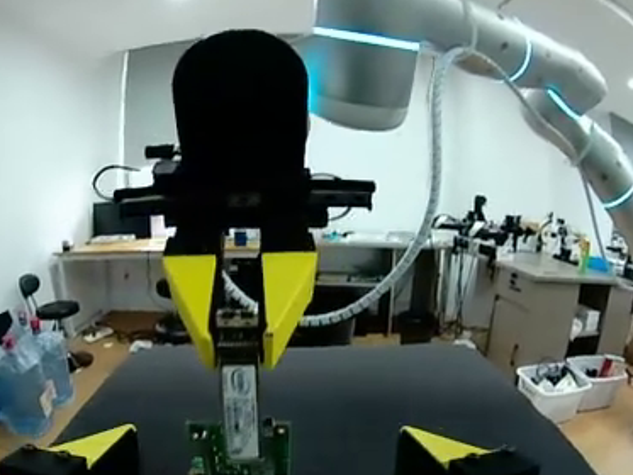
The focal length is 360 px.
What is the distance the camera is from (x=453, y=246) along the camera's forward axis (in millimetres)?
2497

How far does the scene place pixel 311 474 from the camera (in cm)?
31.9

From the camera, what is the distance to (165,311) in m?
3.034

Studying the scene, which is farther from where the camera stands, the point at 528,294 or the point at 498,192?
the point at 498,192

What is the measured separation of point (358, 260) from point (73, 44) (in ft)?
10.327

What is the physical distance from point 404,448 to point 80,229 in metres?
3.253

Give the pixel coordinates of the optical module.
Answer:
[236, 404]

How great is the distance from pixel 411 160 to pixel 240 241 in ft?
5.402

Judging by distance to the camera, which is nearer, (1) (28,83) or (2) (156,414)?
(2) (156,414)

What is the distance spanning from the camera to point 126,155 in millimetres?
2903

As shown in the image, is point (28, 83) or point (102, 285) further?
point (102, 285)

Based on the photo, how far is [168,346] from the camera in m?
0.630

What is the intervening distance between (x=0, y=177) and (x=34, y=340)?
1.177m

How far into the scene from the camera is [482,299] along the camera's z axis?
2.195 m

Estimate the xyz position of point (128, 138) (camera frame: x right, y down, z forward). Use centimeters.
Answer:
(-167.7, -98.6, 288.7)

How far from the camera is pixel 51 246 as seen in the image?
2212 mm

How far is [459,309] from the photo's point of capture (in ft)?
8.295

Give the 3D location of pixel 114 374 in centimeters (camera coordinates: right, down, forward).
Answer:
(-34.0, 22.4, 50.1)
